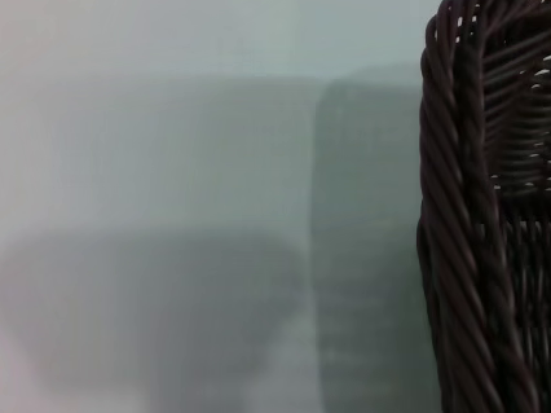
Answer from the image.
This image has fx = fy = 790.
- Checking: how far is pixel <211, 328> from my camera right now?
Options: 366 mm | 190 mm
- 366 mm
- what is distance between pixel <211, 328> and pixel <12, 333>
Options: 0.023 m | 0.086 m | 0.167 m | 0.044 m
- 0.086 m
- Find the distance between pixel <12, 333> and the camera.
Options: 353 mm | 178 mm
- 353 mm
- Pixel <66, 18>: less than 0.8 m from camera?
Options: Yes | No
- Yes
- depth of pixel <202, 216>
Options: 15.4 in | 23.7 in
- 15.4 in
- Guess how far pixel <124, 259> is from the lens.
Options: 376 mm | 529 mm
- 376 mm
